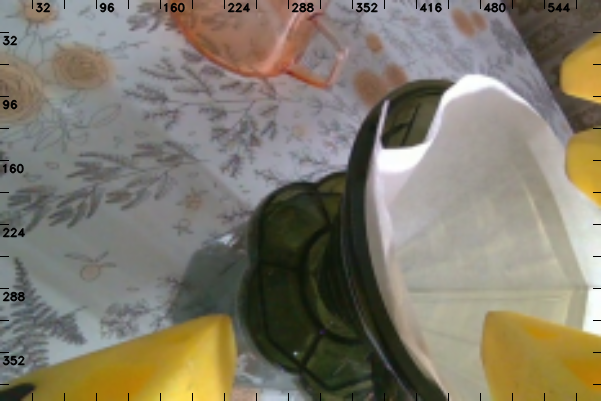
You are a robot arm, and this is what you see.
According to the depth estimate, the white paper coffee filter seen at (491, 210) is sixteen centimetres from the camera.
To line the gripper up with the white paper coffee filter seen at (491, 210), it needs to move five centimetres to the right.
